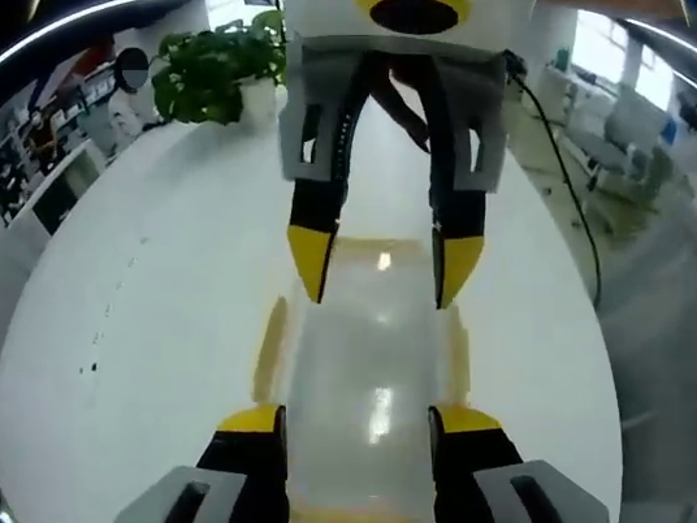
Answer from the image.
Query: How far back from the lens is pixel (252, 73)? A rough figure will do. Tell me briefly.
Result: That's 46 cm.
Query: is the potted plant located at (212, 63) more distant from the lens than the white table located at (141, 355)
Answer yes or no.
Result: Yes
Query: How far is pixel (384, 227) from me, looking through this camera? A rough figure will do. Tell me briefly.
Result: About 31 cm.
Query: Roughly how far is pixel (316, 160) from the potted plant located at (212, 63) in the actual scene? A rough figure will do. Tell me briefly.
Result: About 49 cm, straight-line.
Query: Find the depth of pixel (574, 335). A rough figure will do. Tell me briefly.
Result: The depth is 20 cm.
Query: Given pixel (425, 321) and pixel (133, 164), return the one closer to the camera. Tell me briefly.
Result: Pixel (425, 321).
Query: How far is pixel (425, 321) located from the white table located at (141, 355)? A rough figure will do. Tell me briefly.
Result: It's about 30 cm.
